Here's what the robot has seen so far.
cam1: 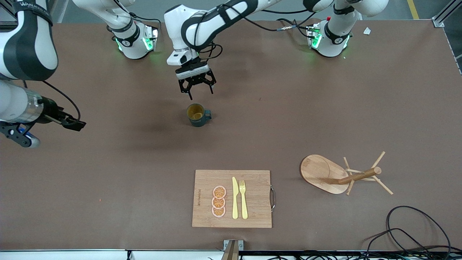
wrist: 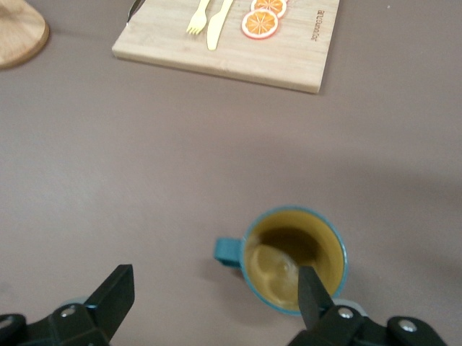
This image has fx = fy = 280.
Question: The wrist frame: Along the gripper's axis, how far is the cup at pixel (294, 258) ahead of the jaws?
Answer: 4.0 in

